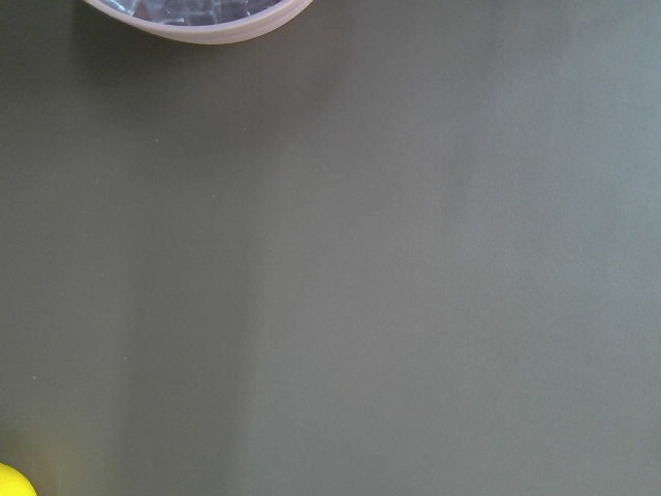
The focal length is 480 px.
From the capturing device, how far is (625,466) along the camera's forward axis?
1.206 ft

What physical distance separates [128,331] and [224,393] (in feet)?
0.283

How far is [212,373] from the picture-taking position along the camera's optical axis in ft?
1.189

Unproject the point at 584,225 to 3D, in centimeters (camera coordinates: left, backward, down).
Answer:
(-18.9, -35.8, -1.6)

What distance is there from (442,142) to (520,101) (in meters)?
0.064

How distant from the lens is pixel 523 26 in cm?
35.0

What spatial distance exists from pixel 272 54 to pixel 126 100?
0.112m

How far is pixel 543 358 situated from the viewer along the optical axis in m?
0.363

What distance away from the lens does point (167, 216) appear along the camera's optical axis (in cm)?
35.6

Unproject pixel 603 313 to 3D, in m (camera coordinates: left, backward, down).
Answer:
(-0.206, -0.361, 0.051)

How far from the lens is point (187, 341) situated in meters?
0.361

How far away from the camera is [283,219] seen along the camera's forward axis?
35.7 centimetres

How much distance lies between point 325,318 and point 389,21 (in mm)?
225

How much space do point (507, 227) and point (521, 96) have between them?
97 millimetres

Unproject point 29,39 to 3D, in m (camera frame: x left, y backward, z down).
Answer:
(0.222, -0.348, -0.152)

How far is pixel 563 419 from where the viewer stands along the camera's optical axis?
36.5 centimetres

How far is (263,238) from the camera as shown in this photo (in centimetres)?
35.7

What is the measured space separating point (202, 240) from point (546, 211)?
258 mm
